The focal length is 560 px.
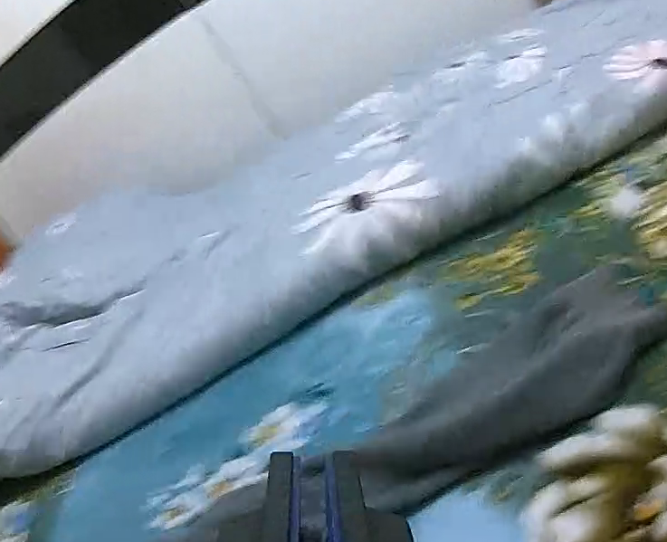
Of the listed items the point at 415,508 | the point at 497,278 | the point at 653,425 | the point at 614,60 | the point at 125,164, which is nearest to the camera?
the point at 653,425

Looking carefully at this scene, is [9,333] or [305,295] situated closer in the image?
[305,295]

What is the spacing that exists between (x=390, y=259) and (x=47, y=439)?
56.0cm

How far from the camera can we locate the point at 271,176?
46.48 inches

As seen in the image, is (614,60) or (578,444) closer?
(578,444)

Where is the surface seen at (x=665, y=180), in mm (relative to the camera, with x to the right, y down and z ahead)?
(354, -104, 512)

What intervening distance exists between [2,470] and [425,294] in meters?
0.698

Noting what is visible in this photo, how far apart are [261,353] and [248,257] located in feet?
0.552

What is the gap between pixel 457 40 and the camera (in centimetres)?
176.1

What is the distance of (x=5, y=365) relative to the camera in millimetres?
869

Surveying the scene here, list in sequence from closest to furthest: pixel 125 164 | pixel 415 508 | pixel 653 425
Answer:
pixel 653 425 → pixel 415 508 → pixel 125 164

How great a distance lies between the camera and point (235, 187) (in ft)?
4.495

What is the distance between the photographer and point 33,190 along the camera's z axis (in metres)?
1.796

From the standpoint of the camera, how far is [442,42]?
1760 millimetres

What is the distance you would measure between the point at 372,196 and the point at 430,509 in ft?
1.394

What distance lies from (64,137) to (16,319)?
100.1cm

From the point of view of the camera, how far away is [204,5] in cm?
163.7

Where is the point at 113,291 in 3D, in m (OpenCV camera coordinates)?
(-0.448, 0.037, 1.074)

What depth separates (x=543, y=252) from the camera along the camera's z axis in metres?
0.542

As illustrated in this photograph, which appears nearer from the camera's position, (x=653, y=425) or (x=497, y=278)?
(x=653, y=425)

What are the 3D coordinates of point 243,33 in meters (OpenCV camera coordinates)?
(-0.282, -0.782, 1.692)

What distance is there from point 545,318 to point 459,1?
63.46 inches

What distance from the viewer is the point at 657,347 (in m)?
0.358
